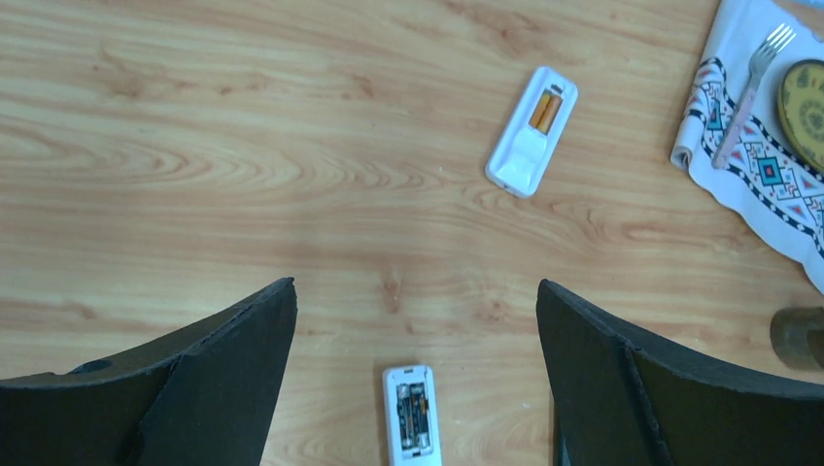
Query: how far in front of the tool tip is the remotes at [414, 416], along the approach
Result: 9 millimeters more.
Query: How far to the side of the end effector does the remotes at [414, 416] lie?
Result: 2 millimeters left to line up with the remotes at [414, 416].
